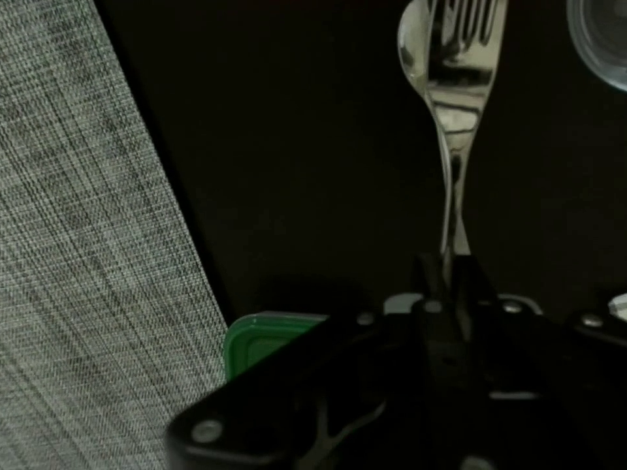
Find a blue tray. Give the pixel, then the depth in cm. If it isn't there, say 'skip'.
skip
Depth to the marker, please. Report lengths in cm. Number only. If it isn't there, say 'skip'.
skip
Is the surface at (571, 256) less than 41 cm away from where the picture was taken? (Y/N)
Y.
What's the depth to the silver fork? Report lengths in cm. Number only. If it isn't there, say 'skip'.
15
